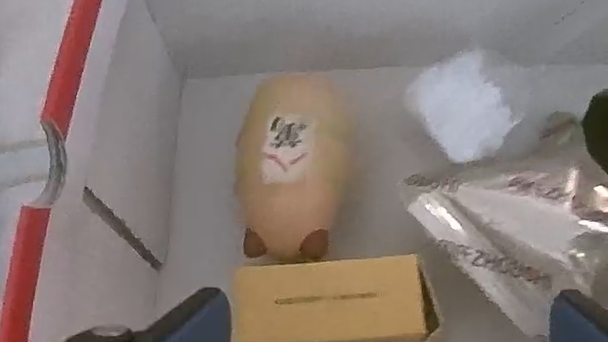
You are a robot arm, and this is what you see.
> Someone behind the camera has a finger on the tan pig toy. Should I tell them to slide it left or right to reach the silver foil packet at (539,226)?
Right
> Right or left: which direction should I push the silver foil packet at (539,226) to close its gap with the photo's centre line?
Left
> Say the white plastic wad is blown leftward. Does it drift toward the edge or the middle of the image?
The middle
> Which edge should a side-to-side scan start from, left or right, if the tan pig toy is meant to come ahead of the white plastic wad?
Left
> After rotating the image 180 degrees, would the white plastic wad be shown higher than the silver foil packet at (539,226)?
No
> In a coordinate system for this image where y increases upward, would the tan pig toy get a lower y value than the silver foil packet at (539,226)?
No
